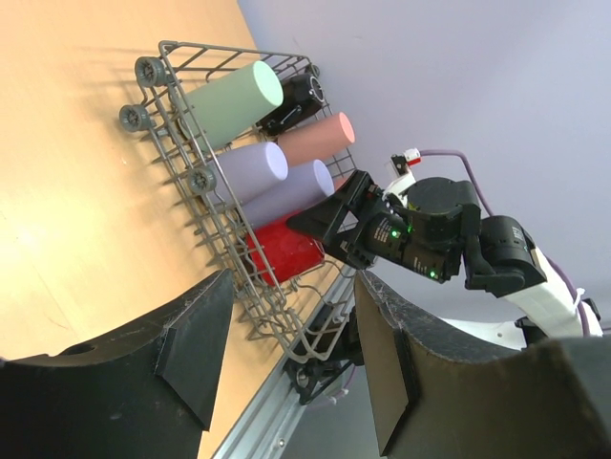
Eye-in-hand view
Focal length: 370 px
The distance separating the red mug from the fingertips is 34 cm.
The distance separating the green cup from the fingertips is 37 cm.
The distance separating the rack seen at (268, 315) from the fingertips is 35 cm.
